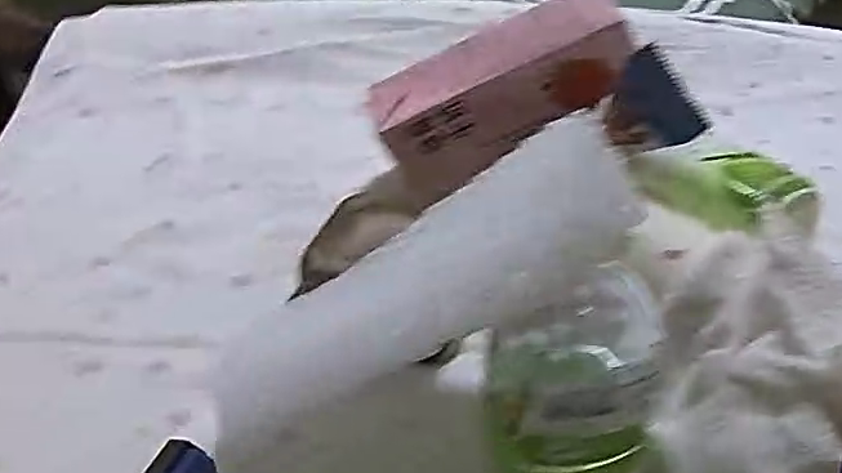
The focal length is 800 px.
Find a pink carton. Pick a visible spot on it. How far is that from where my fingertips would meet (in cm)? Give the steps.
Where the fingertips would meet: at (514, 445), depth: about 13.1 cm
Pink carton: at (471, 101), depth: about 35.5 cm
Forward = object depth - fingertip depth = 35.5 - 13.1 = 22.4 cm
Right of the fingertips: about -2.0 cm
Down from the fingertips: about -9.7 cm
Distance = sqrt(forward^2 + right^2 + down^2) = sqrt(22.4^2 + (-2.0)^2 + (-9.7)^2) = 24.5 cm
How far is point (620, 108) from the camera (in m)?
0.312
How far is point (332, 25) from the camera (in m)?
0.498
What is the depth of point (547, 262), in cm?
21.5
